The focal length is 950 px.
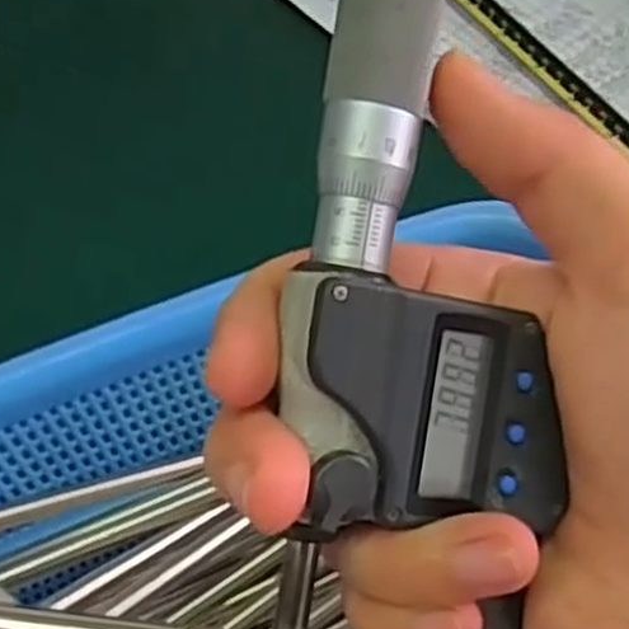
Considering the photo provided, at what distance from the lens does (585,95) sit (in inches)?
16.59

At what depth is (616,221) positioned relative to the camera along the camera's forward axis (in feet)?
0.53

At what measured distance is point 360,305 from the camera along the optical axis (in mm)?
158

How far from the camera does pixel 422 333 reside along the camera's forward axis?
0.529ft

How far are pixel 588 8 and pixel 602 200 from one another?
0.33 meters

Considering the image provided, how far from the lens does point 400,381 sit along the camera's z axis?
0.528ft

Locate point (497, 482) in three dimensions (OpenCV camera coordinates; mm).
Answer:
(33, 31, 168)

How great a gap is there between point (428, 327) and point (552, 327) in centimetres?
2.4

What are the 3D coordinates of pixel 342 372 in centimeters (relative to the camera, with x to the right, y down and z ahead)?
(0.5, 1.0, 15.7)

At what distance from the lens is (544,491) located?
17.3cm

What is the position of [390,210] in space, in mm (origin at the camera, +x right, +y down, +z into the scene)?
(14, -18, 169)

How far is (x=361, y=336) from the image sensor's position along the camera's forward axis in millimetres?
158

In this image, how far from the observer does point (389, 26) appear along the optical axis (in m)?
0.16

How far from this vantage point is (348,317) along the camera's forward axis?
0.515 feet

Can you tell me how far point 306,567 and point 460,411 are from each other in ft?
0.13
